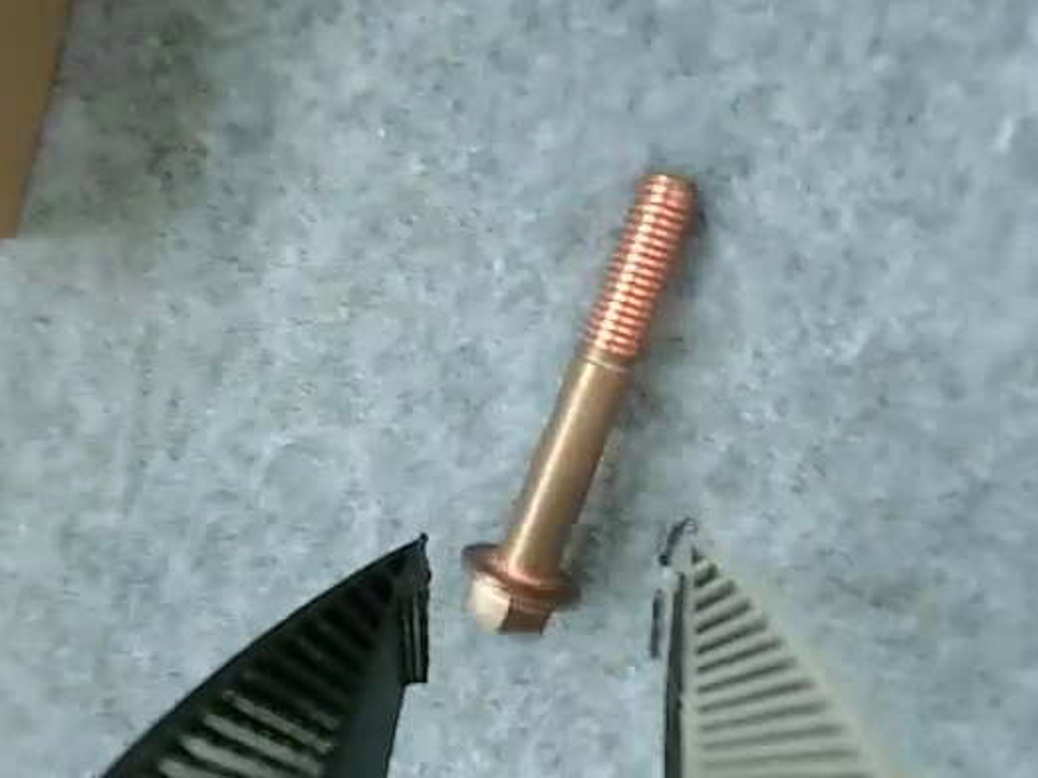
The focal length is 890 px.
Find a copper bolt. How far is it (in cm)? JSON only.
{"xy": [580, 407], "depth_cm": 14.4}
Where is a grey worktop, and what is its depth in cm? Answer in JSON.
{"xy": [953, 249], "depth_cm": 12.9}
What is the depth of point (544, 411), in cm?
15.1
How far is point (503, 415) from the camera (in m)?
0.154
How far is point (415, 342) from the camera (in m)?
0.154
